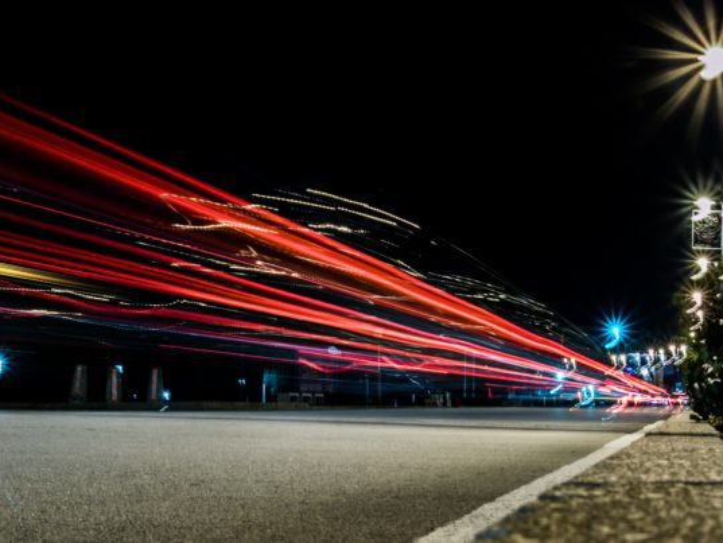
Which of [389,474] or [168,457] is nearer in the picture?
[389,474]

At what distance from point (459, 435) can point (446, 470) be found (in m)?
7.12

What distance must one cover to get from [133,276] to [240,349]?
27074 mm

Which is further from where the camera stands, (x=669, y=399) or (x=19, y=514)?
(x=669, y=399)

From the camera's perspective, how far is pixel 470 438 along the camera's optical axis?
15981mm

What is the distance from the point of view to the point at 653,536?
1224 mm

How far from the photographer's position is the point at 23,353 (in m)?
48.4

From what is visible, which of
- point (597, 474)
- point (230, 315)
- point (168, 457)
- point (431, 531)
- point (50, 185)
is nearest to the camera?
point (597, 474)

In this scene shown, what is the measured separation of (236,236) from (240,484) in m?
24.3

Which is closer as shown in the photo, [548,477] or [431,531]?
[431,531]

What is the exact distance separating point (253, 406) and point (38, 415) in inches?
772

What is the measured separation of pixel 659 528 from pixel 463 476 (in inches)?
322

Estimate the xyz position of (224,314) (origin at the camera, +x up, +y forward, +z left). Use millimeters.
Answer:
(-2178, 44015, 6941)

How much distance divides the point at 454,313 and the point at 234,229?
11952mm

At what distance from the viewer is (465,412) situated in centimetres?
3492

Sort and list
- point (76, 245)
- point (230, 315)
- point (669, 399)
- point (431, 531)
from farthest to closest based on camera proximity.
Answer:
1. point (669, 399)
2. point (230, 315)
3. point (76, 245)
4. point (431, 531)

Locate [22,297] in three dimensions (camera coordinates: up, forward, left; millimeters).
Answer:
(-1070, 36404, 14191)

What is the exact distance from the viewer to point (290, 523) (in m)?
6.03

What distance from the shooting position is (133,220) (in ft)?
89.8

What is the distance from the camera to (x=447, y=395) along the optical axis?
5548cm

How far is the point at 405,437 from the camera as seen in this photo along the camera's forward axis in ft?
52.9

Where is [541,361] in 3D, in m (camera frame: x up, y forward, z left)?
(-6.49, 62.66, -12.97)

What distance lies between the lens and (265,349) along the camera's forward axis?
60610 millimetres
